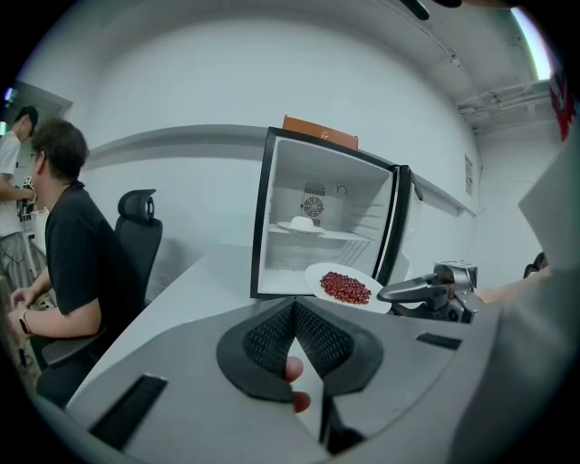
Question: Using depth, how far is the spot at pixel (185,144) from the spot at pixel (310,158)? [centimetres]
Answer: 94.8 centimetres

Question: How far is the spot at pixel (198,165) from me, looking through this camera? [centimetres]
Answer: 77.0 centimetres

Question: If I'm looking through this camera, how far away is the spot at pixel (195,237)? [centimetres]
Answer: 85.1 centimetres

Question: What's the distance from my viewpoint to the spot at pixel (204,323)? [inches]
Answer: 2.6 inches

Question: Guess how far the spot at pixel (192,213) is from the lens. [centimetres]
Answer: 82.0 centimetres

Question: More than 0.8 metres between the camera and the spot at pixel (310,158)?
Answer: no

